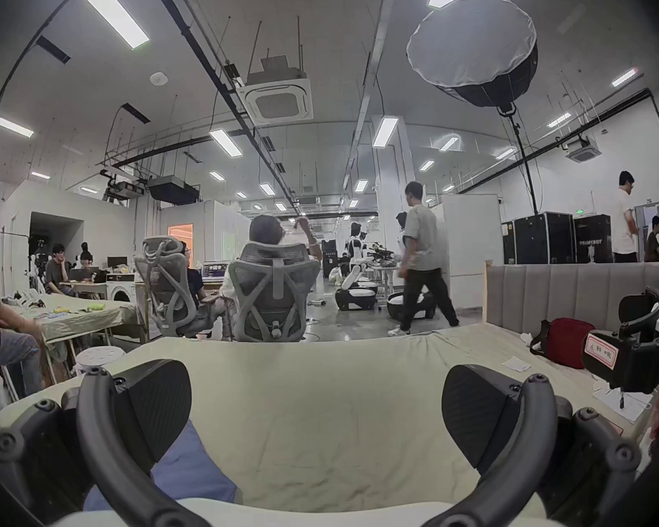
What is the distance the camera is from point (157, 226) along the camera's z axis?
6.274m

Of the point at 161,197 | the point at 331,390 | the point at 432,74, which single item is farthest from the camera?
the point at 161,197

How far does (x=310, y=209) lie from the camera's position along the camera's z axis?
839.3 centimetres

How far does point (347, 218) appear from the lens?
785.0 cm

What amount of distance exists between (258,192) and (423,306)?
7038 mm

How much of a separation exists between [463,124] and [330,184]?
5238 millimetres

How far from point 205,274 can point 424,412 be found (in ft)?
7.761

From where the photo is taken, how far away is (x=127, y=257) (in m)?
5.399

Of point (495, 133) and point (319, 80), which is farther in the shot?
point (495, 133)

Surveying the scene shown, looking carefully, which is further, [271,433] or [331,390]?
[331,390]

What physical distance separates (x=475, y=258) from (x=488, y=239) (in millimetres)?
378

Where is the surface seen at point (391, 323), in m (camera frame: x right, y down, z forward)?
(0.858, 0.835, 3.056)

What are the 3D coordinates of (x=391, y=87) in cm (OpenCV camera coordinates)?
(158.7, -432.1, 444.7)

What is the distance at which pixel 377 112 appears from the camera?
5612 mm

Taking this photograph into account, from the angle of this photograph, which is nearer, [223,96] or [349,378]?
[349,378]

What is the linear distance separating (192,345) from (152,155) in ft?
17.878

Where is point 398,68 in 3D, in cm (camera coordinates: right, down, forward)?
(161.7, -431.2, 373.8)

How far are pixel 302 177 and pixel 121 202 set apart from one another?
6555 millimetres

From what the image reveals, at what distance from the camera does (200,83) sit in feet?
11.662

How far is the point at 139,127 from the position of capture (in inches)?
171.83

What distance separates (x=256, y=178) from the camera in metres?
7.595

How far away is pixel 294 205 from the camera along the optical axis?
799.5cm

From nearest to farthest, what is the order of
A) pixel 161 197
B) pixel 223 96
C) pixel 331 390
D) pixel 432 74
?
pixel 331 390
pixel 432 74
pixel 223 96
pixel 161 197
